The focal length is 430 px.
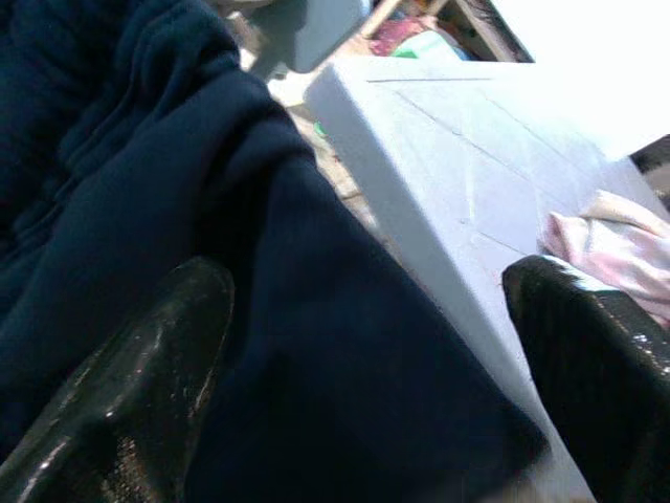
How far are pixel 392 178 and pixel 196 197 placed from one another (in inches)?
8.59

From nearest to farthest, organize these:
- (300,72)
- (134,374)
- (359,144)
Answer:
(134,374) → (359,144) → (300,72)

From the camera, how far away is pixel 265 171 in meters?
0.121

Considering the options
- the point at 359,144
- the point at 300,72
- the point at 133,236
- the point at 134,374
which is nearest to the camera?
the point at 134,374

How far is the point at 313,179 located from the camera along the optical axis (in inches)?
4.90

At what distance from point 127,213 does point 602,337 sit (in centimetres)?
10.5

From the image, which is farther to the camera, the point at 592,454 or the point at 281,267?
the point at 281,267

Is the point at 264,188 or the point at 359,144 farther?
the point at 359,144

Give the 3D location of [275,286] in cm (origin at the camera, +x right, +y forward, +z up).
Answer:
(-1.8, 12.6, -1.1)

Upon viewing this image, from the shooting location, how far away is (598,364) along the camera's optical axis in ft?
0.222

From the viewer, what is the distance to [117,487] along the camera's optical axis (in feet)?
0.185

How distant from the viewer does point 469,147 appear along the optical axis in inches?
15.81

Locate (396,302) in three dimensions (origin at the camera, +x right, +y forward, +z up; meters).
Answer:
(0.017, 0.121, -0.015)

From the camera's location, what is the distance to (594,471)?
0.071 m

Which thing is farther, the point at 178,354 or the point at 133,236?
the point at 133,236

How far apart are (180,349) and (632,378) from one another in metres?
0.069

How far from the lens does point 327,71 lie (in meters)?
0.325

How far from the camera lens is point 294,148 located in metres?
0.125

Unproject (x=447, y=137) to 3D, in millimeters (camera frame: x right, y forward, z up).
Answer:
(100, 381, 100)

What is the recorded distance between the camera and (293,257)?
0.410ft

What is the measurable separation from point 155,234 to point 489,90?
0.495m

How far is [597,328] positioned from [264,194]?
0.088 m

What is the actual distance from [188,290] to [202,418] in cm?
2.4
